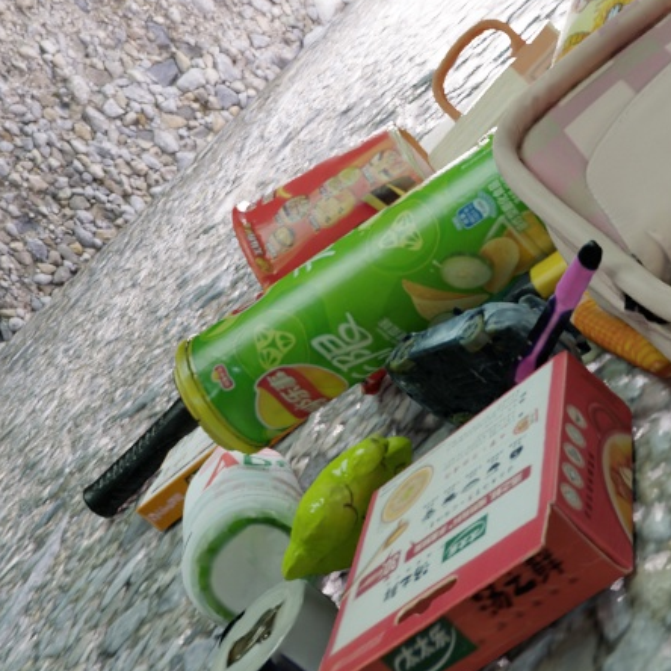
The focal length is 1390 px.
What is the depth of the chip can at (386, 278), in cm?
70.5
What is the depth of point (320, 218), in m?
0.760
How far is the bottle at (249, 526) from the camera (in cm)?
74.1
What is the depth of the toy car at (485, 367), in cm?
64.8
